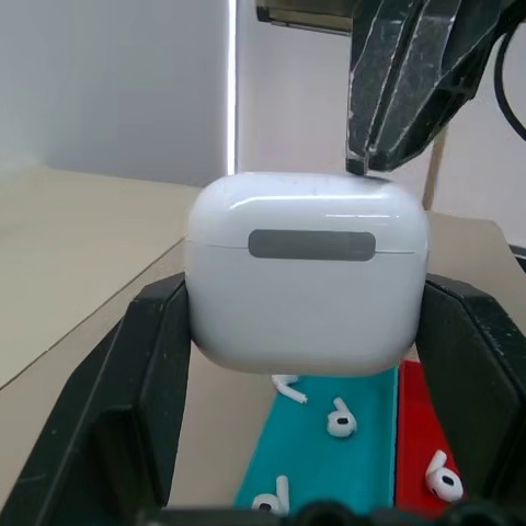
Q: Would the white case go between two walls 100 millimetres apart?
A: Yes
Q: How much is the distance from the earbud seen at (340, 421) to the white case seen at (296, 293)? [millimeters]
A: Roughly 196 millimetres.
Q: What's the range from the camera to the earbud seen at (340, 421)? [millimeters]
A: It's 255 millimetres away.
